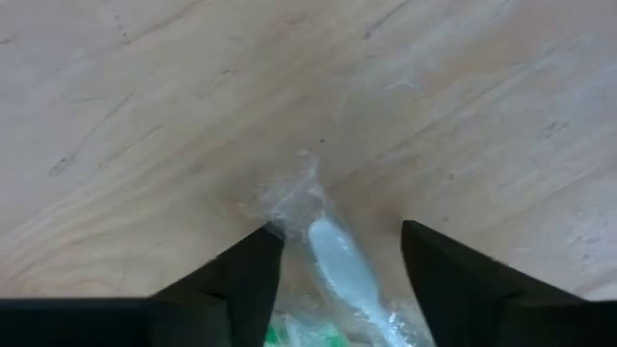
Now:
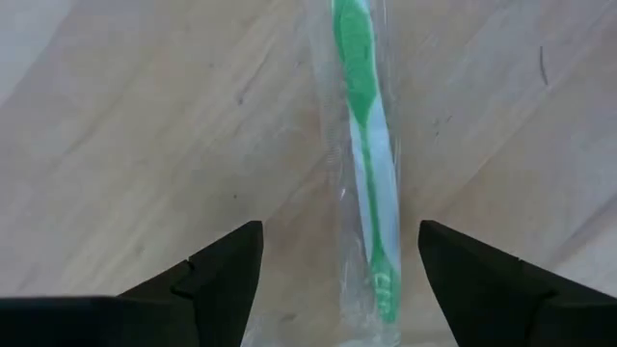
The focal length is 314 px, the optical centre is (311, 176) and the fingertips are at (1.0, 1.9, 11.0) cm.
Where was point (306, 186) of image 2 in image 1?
[397, 153]
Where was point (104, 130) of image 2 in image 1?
out of view
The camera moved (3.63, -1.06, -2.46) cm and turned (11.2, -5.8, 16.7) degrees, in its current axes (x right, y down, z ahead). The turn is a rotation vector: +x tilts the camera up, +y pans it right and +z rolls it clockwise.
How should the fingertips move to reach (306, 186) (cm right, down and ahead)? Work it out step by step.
Match in image 1: (397, 153)
Lens distortion: small
With the camera's turn undone = (397, 153) rotated by (-11.2, 5.8, -16.7) degrees = (430, 185)
Shift in x = 430 - 306 = 124 px
Pixels from centre = 430 - 311 = 119 px
Depth = (focal length · move right - pixels from centre · move ahead) / shift = (314 · 3.63 - 119 · (-2.46)) / 124 = (1139.82 - (-292.74)) / 124 = 1432.56 / 124 = 11.6 cm
Right of the camera = (x - centre x) · depth / focal length = (306 - 311) · 11.6 / 314 = -0.2 cm
Down from the camera = (y - centre y) · depth / focal length = (186 - 176) · 11.6 / 314 = 0.4 cm
From the fingertips = (right, down, depth) - fingertips = (-0.2, 0.4, 11.6) - (1.0, 1.9, 11.0) = (-1.2, -1.5, 0.6) cm
If I closed now, would that point be between the fingertips? maybe
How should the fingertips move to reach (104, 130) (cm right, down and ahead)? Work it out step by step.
Match in image 1: out of view, so can't triangulate
Estimated depth ≈ 10.9 cm
Right of the camera = (x - centre x) · depth / focal length = (104 - 311) · 10.9 / 314 = -7.2 cm
Down from the camera = (y - centre y) · depth / focal length = (130 - 176) · 10.9 / 314 = -1.6 cm
From the fingertips = (right, down, depth) - fingertips = (-7.2, -1.6, 10.9) - (1.0, 1.9, 11.0) = (-8.2, -3.5, -0.1) cm
If I closed now, would that point be between the fingertips? no
